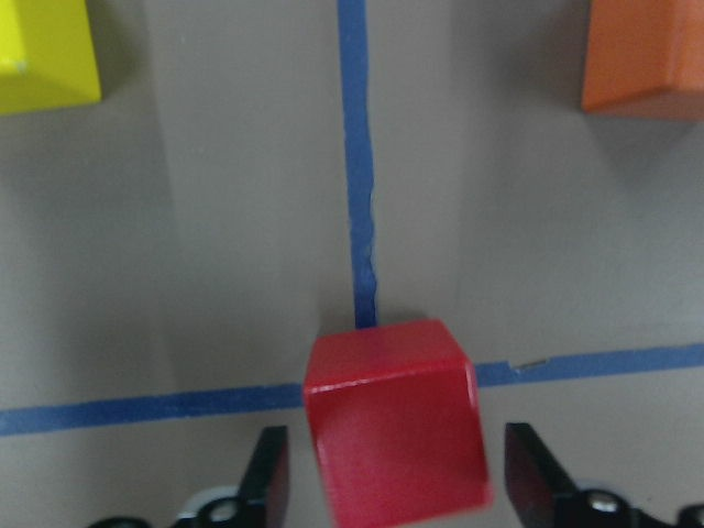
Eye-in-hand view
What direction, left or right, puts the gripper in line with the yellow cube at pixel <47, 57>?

Confirmed: left.

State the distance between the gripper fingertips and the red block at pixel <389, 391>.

Roughly 0.026 metres.

